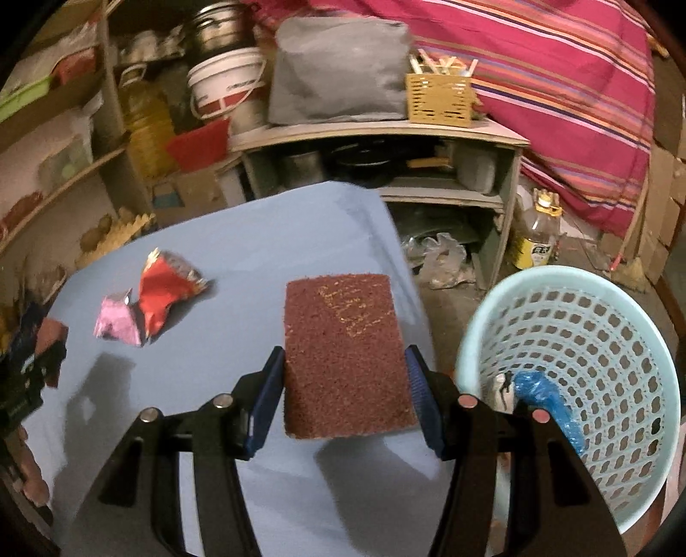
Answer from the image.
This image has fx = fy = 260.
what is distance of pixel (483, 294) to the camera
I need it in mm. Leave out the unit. 809
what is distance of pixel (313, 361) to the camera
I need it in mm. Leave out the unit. 112
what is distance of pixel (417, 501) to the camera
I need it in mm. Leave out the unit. 104
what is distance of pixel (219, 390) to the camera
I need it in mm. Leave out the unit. 176
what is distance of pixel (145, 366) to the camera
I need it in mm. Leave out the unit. 196
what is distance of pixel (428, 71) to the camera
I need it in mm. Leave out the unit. 485
